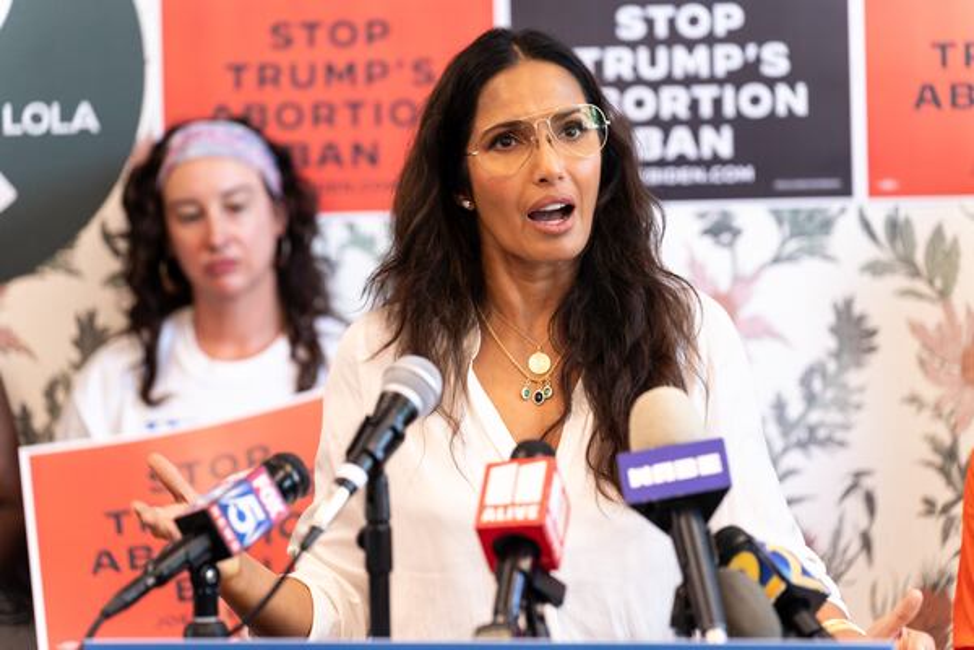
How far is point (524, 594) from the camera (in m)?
1.629
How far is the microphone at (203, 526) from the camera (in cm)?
166.1
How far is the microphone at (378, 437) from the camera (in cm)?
168.0
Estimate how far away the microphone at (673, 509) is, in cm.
163.3
